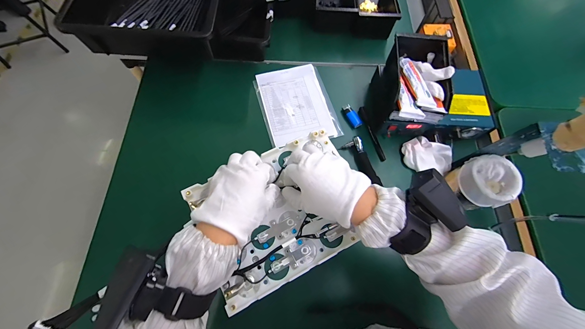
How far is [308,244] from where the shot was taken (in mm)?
337

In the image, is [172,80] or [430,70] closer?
[430,70]

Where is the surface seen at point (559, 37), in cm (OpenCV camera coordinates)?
(70.0, -33.2, 64.4)

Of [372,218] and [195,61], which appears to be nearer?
[372,218]

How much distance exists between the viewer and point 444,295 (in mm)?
278

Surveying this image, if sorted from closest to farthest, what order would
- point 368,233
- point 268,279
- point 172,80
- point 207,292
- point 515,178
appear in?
1. point 207,292
2. point 368,233
3. point 268,279
4. point 515,178
5. point 172,80

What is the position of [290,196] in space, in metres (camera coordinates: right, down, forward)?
(-0.003, 0.045, 0.340)

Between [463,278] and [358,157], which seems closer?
[463,278]

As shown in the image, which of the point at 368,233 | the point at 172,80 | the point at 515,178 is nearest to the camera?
the point at 368,233

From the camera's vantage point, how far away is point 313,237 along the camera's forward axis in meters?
0.336

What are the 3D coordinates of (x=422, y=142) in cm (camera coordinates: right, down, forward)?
(27.9, -4.7, 52.6)

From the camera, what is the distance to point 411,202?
27.5cm

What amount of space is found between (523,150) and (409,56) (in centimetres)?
28.3

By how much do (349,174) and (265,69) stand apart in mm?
435

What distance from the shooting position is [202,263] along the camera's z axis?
0.234 metres

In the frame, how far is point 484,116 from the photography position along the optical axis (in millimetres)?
501

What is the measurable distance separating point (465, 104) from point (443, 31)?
0.222 m

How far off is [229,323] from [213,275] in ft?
0.832

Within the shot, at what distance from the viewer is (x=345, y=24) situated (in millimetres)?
652

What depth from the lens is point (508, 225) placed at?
453 mm

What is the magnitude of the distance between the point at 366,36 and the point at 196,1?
1.417ft

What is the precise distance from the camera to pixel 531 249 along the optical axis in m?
0.435

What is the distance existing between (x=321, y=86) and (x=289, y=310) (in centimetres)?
49.0
